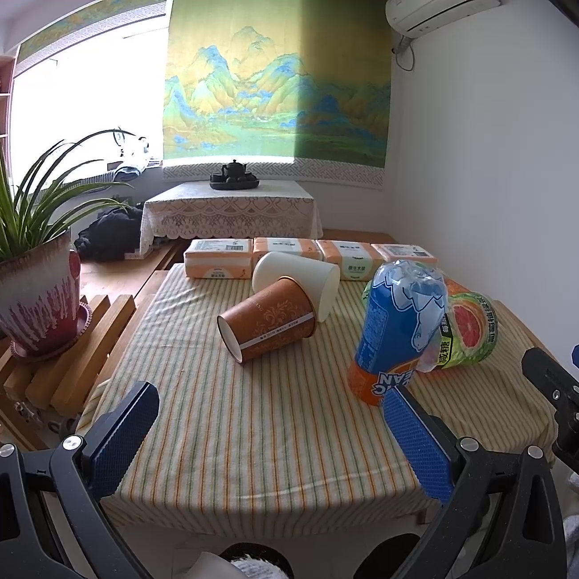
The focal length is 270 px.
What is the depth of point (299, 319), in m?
0.275
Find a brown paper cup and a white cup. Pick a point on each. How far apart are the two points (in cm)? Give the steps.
Brown paper cup: pixel (274, 318), depth ≈ 26.6 cm
White cup: pixel (316, 276), depth ≈ 31.7 cm
Offset in the image plane ≈ 6.8 cm
Depth offset = 31.7 − 26.6 = 5.1 cm
Distance = √(offset in the image plane² + depth offset²) = √(6.8² + 5.1²) = 8.5 cm
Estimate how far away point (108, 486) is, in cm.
5.7
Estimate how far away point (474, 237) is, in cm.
97.8
